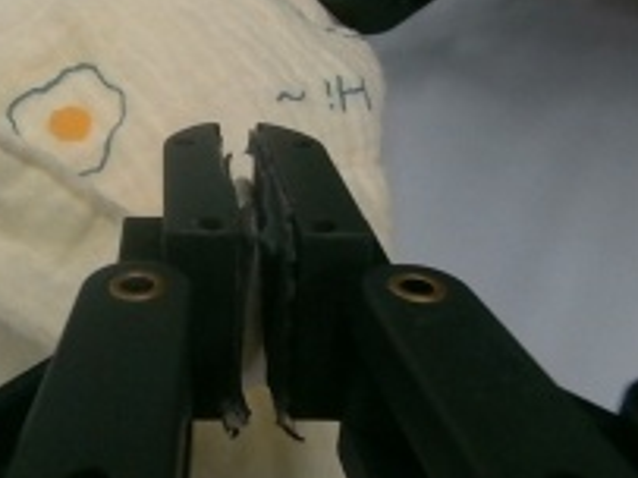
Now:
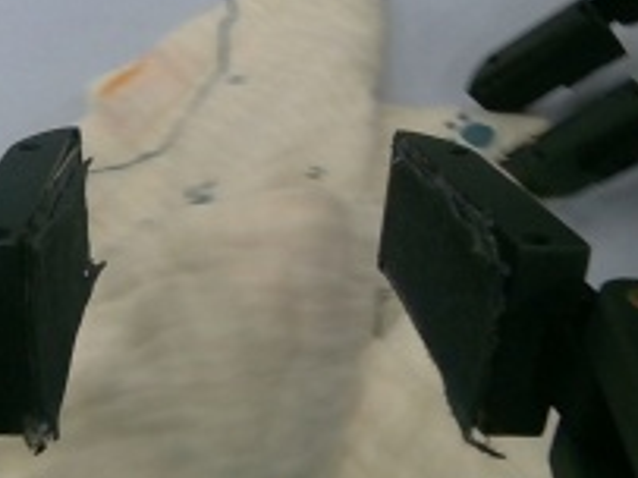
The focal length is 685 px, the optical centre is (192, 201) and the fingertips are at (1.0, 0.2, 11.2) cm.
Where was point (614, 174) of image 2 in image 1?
[424, 0]
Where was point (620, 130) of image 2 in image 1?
out of view
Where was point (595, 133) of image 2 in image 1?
out of view
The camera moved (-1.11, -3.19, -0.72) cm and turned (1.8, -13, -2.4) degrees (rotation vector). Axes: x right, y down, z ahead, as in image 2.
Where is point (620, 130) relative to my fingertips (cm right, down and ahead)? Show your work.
Same point in image 1: out of view, so can't triangulate
Depth ≈ 17.1 cm
Right of the camera = (x − centre x) × depth ÷ focal length = (620 − 192) × 17.1 ÷ 685 = 10.7 cm
Down from the camera = (y − centre y) × depth ÷ focal length = (130 − 201) × 17.1 ÷ 685 = -1.8 cm
Offset = (right, down, depth) − fingertips = (10.7, -1.8, 17.1) − (1.0, 0.2, 11.2) = (9.7, -2.0, 5.9) cm
Would the fingertips close on that exact spot? no
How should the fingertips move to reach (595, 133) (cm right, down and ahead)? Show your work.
Same point in image 1: out of view, so can't triangulate
Depth ≈ 17.5 cm
Right of the camera = (x − centre x) × depth ÷ focal length = (595 − 192) × 17.5 ÷ 685 = 10.3 cm
Down from the camera = (y − centre y) × depth ÷ focal length = (133 − 201) × 17.5 ÷ 685 = -1.7 cm
Offset = (right, down, depth) − fingertips = (10.3, -1.7, 17.5) − (1.0, 0.2, 11.2) = (9.3, -1.9, 6.3) cm
Would the fingertips close on that exact spot? no
